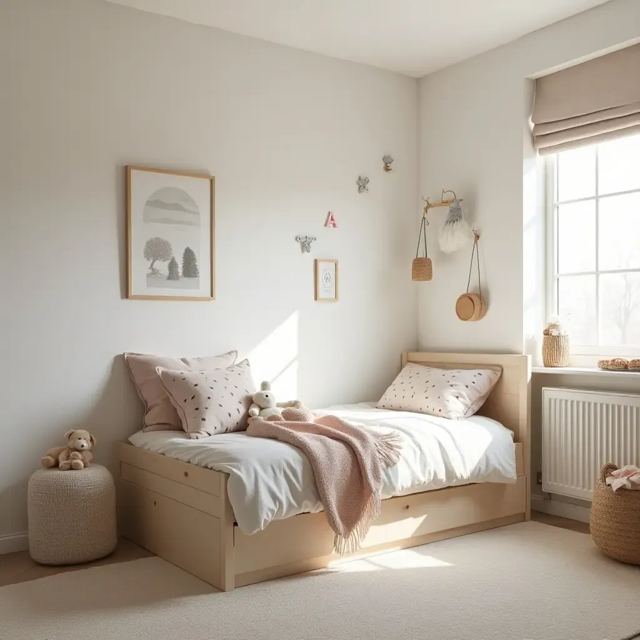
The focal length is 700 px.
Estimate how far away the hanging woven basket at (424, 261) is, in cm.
419.1
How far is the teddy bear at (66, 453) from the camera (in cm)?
304.1
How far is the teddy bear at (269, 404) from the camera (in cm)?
328.5
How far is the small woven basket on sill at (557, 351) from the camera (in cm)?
364.6
